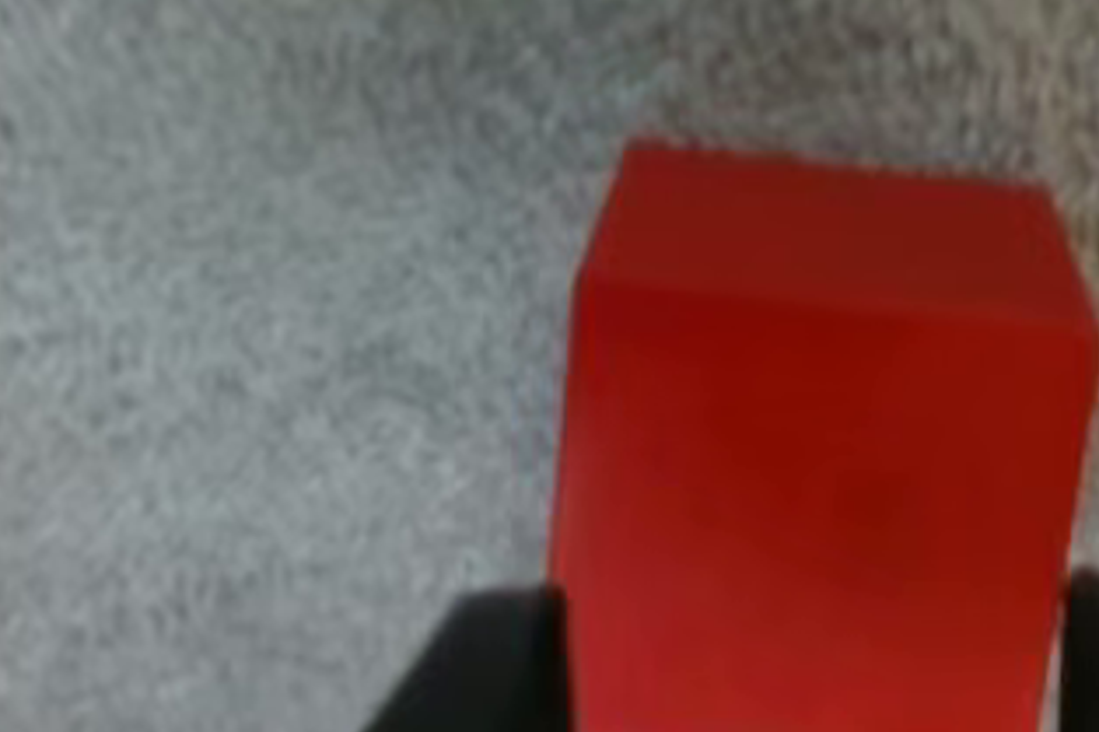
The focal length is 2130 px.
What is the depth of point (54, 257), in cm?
20.1
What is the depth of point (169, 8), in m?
0.194
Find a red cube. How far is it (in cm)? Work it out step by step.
Pixel: (831, 397)
Edges: (565, 440), (1077, 497)
Size in pixels = sqrt((1077 - 565)^2 + (497 - 440)^2) = 515 px
Actual size ≈ 3.9 cm
Distance from the camera = focal length * actual size / size in pixels = 2130 * 3.9 / 515 = 16.1 cm
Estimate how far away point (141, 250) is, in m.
0.201
